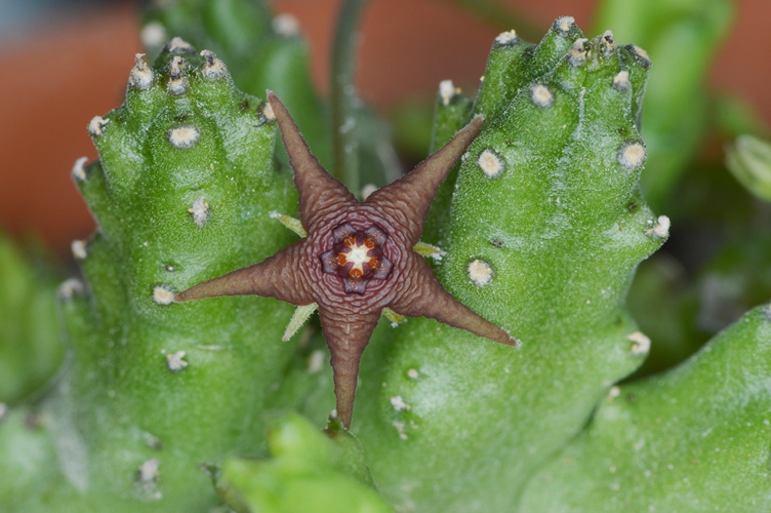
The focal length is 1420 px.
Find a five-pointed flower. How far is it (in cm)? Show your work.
Pixel: (356, 258)
Edge pixels: (337, 415), (479, 116)
Size in pixels = sqrt((479 - 337)^2 + (415 - 116)^2) = 331 px
Physical size: about 3.4 cm
Distance from the camera = focal length * physical size / size in pixels = 1420 * 3.4 / 331 = 14.6 cm
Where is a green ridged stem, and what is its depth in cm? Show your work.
Pixel: (522, 287)
Edge pixels: (436, 509), (612, 45)
Size in pixels = sqrt((612 - 436)^2 + (509 - 45)^2) = 496 px
Physical size: about 5.7 cm
Distance from the camera = focal length * physical size / size in pixels = 1420 * 5.7 / 496 = 16.3 cm
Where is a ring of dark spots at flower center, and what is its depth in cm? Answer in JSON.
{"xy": [357, 257], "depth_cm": 14.5}
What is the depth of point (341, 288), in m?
0.15
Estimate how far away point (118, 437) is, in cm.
17.8
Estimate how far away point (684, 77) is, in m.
0.21
